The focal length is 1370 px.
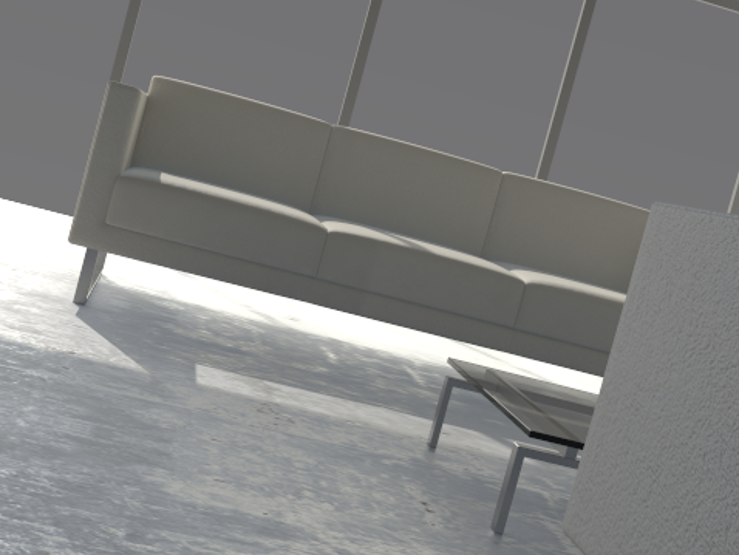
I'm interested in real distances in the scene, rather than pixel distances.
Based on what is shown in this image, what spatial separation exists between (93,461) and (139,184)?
1.60m

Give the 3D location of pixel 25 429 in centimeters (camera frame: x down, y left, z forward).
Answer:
(24, 55, 219)

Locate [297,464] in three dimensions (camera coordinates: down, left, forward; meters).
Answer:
(0.33, 0.13, 2.45)

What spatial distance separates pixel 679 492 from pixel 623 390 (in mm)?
246

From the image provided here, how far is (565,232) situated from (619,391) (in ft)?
9.05

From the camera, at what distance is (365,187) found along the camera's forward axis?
14.1 ft

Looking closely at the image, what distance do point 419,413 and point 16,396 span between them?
3.97 ft

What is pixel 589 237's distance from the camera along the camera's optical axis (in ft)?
14.4

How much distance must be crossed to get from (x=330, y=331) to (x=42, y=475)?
2563mm

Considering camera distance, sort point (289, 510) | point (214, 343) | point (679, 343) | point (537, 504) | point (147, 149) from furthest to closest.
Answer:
1. point (147, 149)
2. point (214, 343)
3. point (537, 504)
4. point (289, 510)
5. point (679, 343)

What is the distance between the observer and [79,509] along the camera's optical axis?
1.84 m

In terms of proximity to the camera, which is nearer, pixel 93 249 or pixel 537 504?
pixel 537 504

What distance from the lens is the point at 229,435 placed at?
8.33 feet

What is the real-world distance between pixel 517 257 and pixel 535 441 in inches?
42.9

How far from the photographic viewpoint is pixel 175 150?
13.8 feet

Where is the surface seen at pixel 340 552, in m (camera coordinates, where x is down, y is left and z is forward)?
(0.39, 0.04, 1.97)

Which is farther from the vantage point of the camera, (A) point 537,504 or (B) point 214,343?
(B) point 214,343

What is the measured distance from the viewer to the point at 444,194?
432cm

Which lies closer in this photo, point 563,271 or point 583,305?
point 583,305

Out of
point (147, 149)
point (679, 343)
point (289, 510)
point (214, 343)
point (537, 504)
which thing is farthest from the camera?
point (147, 149)

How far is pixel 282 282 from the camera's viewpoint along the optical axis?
3.69 m

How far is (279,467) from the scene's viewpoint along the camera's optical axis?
239cm

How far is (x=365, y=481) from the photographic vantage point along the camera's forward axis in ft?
8.06
